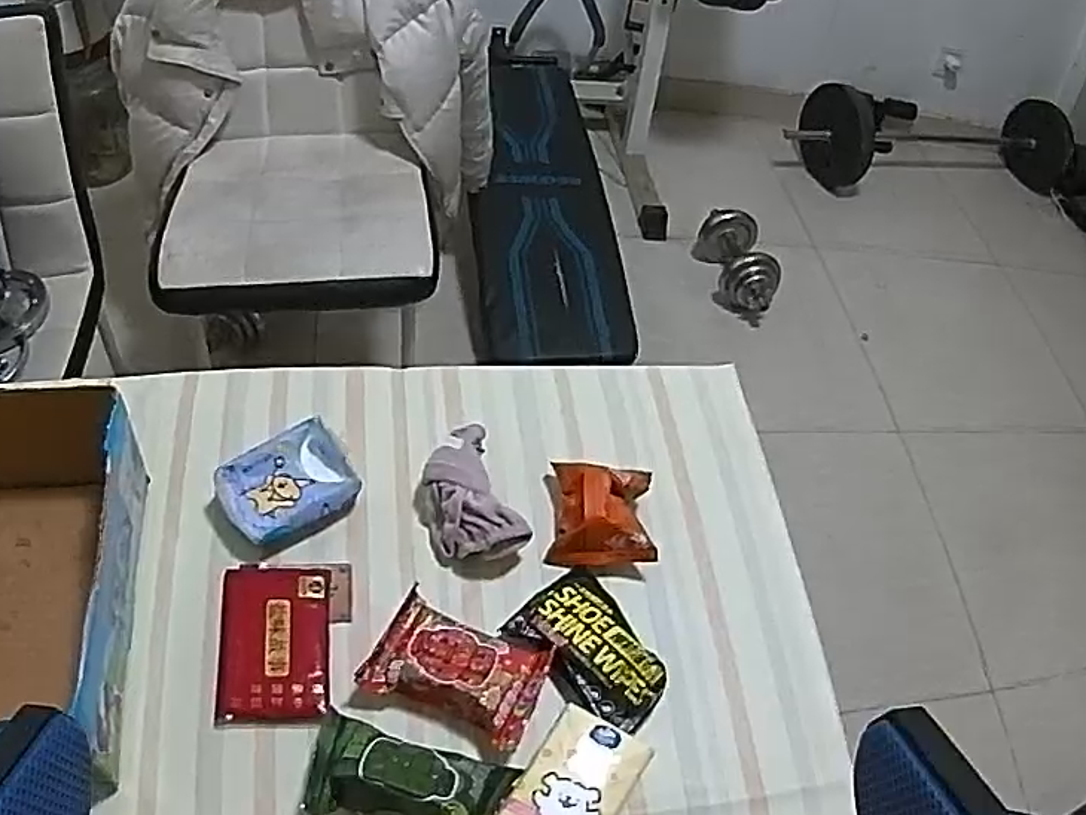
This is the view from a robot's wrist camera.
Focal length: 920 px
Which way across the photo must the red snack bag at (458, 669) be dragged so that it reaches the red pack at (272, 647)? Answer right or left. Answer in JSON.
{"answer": "left"}
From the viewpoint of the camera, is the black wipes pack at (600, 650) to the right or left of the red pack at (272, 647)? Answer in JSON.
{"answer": "right"}
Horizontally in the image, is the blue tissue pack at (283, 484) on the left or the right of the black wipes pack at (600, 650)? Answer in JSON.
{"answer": "left"}
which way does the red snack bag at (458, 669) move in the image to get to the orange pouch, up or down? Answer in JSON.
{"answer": "up"}
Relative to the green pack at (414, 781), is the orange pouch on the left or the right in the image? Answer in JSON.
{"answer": "right"}
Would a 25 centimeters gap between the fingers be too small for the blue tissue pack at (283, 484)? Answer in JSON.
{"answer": false}
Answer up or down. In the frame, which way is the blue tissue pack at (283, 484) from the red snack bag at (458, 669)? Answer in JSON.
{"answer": "up"}
